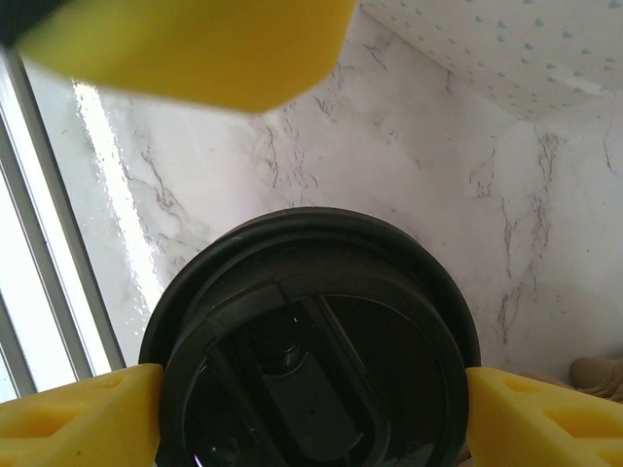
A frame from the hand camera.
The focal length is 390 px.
What's the depth of the black lid @ x=302, y=338 in this frame (centimeters)? Format: JSON
Answer:
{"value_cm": 8.0}
In the left-right direction, how far is the black lid @ x=302, y=338 from the fingers (centimeters)? Format: JSON Use signs: + is right.
Answer:
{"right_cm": -0.2}
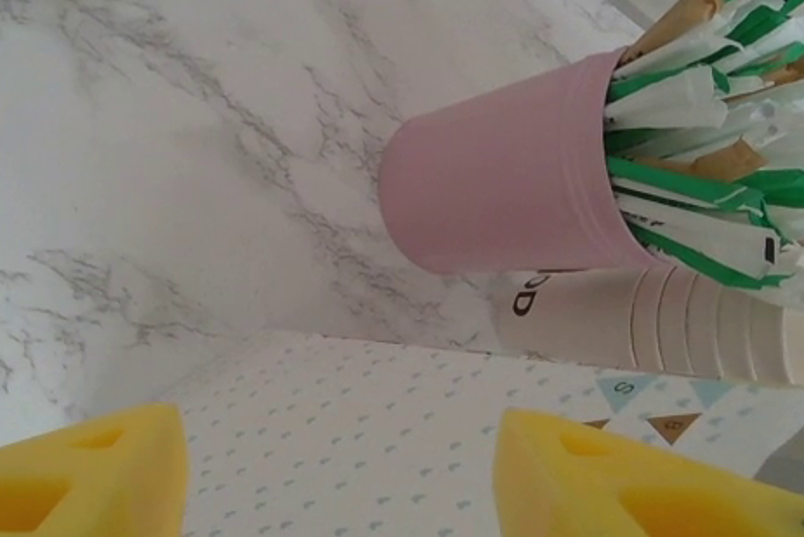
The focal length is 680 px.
What's the depth of the pink cup @ x=495, y=181 in this frame (centimeters)? Format: JSON
Answer:
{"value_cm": 34.4}
In the left-right direction, how far is the pink cup @ x=495, y=181 from the fingers (centimeters)? Format: JSON Count right as positive.
Answer:
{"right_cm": 7.6}
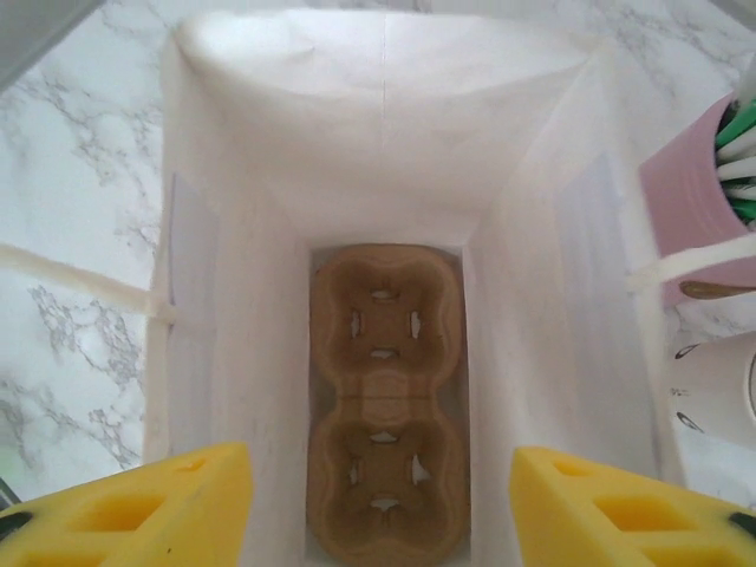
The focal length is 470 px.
What's the depth of the white paper bag @ x=466, y=136 in this frame (centimeters)? Format: JSON
Answer:
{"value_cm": 17.1}
In the left-right direction, how far is the white paper bag @ x=466, y=136 from the fingers (centimeters)? Format: JSON Positive means right.
Answer:
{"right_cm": 3.1}
